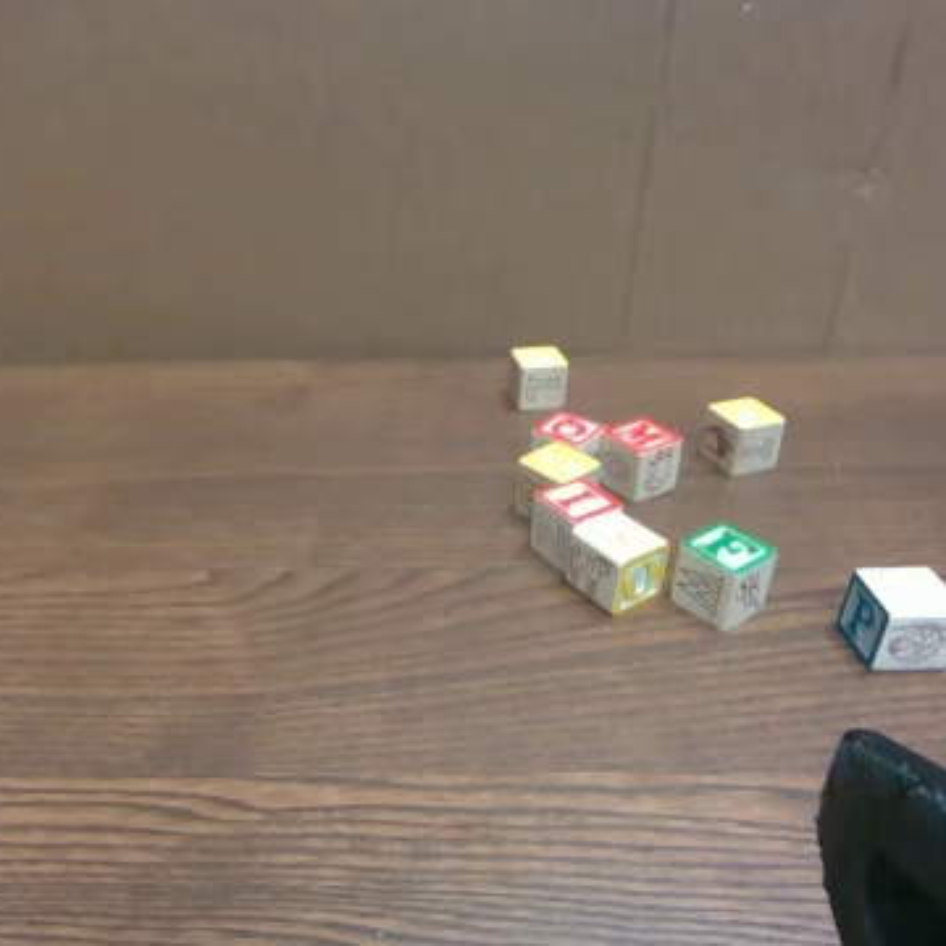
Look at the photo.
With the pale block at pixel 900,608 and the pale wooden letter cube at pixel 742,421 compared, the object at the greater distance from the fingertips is the pale wooden letter cube.
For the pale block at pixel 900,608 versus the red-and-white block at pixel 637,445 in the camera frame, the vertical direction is down.
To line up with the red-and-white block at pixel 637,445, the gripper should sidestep right.
